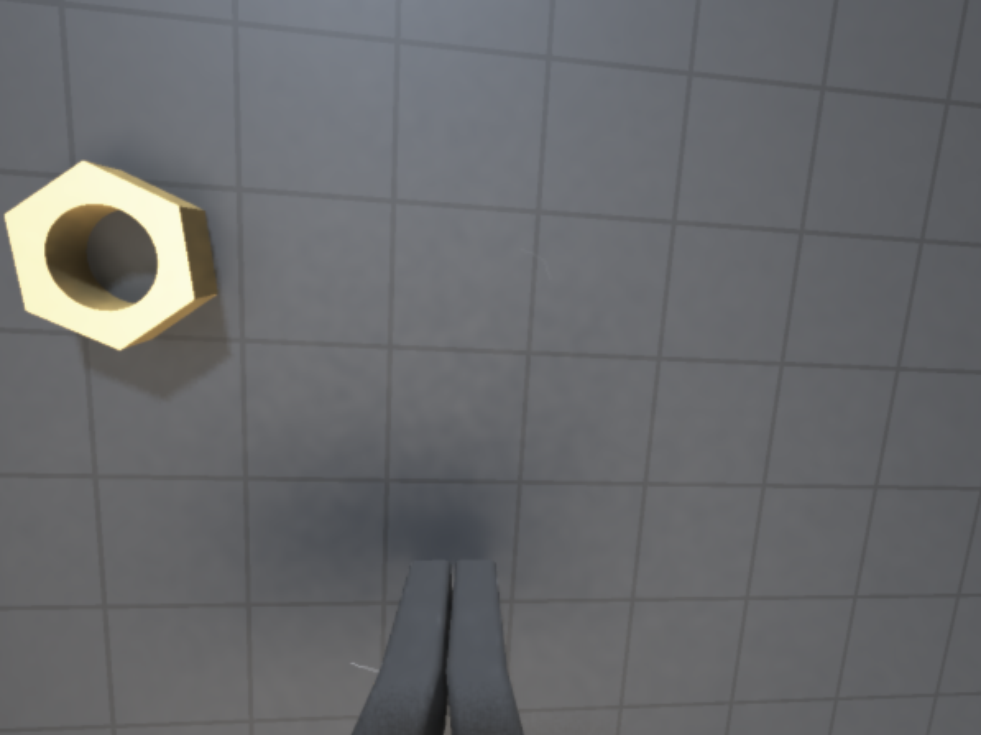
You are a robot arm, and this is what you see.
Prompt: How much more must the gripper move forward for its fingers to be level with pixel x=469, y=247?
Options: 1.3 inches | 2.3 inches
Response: 1.3 inches

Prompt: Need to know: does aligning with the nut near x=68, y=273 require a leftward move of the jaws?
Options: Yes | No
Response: Yes

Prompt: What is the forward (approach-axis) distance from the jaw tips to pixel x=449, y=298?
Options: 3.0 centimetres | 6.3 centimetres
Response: 3.0 centimetres

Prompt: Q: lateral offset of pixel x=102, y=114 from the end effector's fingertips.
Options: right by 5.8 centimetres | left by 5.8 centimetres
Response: left by 5.8 centimetres

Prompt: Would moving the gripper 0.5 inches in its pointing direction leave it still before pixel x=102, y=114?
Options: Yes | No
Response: Yes

